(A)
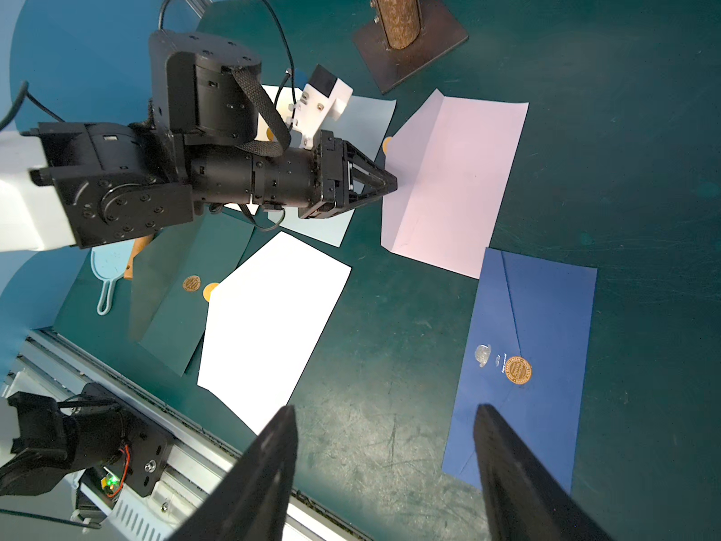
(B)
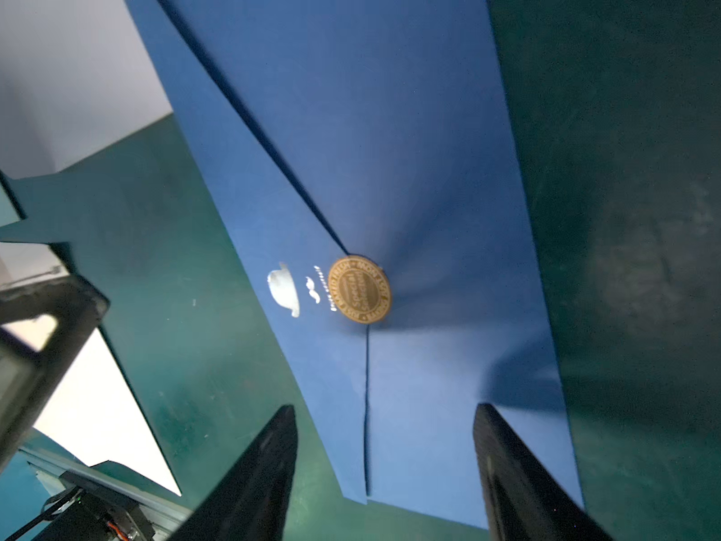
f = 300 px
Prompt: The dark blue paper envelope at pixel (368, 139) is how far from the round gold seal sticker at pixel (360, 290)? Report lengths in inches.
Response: 2

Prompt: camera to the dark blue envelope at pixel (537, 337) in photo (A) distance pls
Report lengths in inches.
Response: 12

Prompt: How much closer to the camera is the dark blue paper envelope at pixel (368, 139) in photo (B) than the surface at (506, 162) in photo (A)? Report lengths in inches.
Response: 11

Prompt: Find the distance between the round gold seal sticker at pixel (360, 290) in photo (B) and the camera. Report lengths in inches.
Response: 4

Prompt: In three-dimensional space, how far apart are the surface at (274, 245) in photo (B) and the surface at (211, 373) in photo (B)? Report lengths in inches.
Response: 4

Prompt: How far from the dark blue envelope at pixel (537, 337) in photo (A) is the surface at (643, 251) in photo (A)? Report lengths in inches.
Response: 5

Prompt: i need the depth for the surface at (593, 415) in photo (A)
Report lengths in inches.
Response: 11

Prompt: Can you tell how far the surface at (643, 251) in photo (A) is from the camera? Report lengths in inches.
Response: 11

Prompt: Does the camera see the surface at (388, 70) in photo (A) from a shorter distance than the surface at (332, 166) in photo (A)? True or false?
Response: false

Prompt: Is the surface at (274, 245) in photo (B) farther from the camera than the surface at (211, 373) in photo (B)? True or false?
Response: false

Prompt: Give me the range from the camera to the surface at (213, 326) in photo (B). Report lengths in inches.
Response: 6

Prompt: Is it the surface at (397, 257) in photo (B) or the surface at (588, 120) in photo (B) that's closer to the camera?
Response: surface at (588, 120) in photo (B)

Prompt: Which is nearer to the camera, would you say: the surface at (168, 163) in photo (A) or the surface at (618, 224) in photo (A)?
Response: surface at (168, 163) in photo (A)

